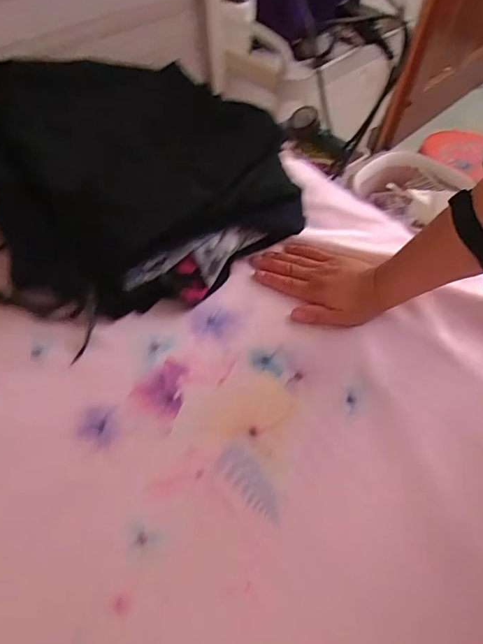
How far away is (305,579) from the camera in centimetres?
38.5

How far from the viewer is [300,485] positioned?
1.423 ft

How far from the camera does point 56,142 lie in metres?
0.507

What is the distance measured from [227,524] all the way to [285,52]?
72.7cm

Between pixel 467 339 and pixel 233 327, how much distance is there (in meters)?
0.274

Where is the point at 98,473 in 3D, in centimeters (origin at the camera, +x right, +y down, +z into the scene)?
(-13.5, 14.2, 41.8)

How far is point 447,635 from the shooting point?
36.6cm

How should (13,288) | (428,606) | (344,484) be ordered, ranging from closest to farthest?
1. (428,606)
2. (344,484)
3. (13,288)

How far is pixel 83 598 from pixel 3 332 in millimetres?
281

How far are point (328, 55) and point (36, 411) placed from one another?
733mm

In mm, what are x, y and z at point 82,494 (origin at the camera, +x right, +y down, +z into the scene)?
(-147, 159, 409)

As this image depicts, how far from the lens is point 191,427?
45.2 cm

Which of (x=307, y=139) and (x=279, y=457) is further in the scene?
(x=307, y=139)

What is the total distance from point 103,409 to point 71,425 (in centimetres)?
3.3

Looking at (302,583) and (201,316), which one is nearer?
(302,583)

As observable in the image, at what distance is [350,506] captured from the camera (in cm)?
42.6

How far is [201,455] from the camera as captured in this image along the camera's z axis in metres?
0.436

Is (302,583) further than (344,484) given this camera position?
No

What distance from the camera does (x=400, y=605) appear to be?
37.8cm

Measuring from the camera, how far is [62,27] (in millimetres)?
512

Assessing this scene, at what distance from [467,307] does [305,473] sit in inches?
11.59

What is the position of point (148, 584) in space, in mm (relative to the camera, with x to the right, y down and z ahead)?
(-76, 213, 364)

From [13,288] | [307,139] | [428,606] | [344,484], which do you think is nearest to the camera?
[428,606]
